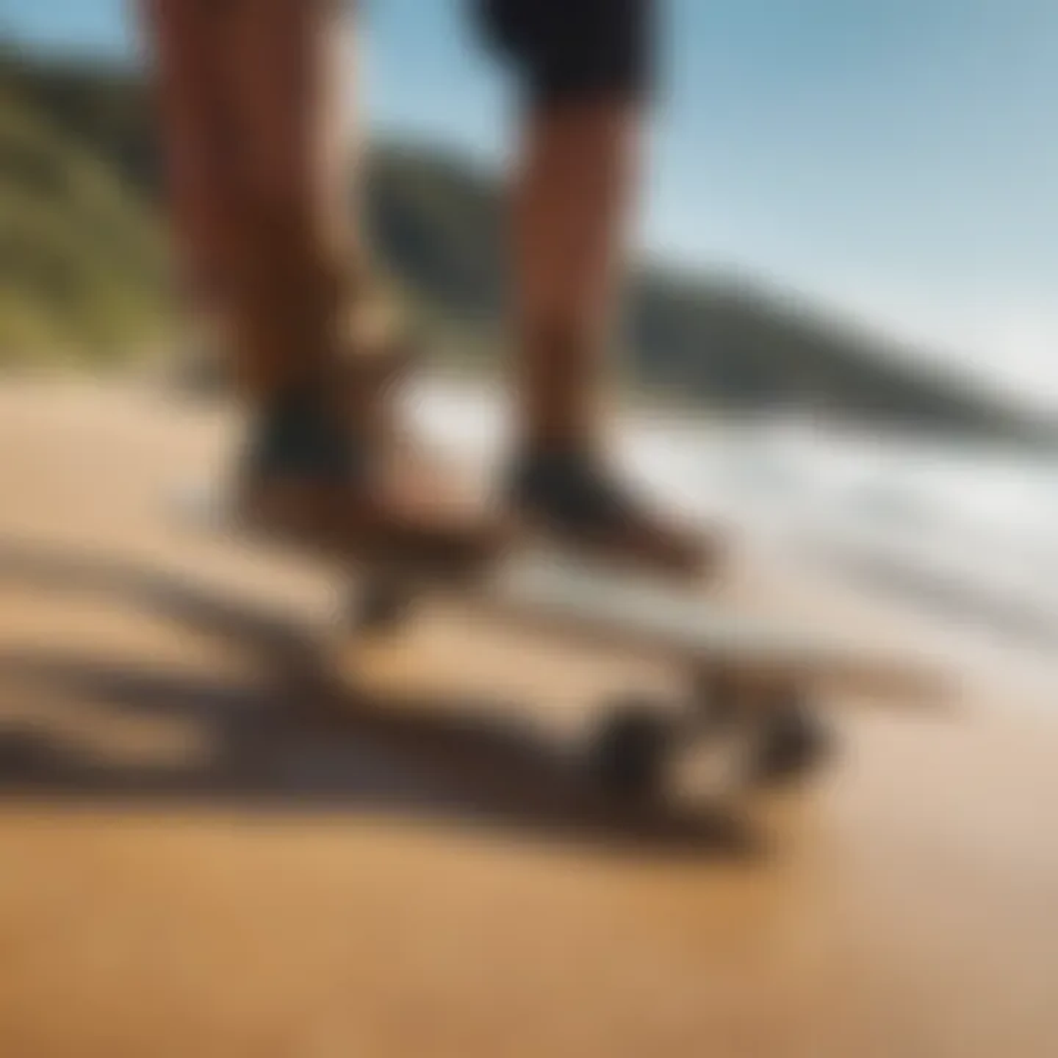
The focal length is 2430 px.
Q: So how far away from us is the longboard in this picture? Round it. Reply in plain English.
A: The distance between the lens and the longboard is 7 feet.
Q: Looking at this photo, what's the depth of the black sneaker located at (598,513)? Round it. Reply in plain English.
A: In camera coordinates, the black sneaker located at (598,513) has a depth of 7 feet.
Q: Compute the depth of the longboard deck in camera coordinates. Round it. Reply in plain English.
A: The longboard deck has a depth from the camera of 7 feet.
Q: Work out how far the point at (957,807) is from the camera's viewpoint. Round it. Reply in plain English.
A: The camera sees the point at (957,807) at a depth of 7 feet.
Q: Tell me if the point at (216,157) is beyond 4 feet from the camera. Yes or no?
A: yes
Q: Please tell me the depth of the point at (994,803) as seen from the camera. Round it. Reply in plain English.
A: The point at (994,803) is at a depth of 7 feet.
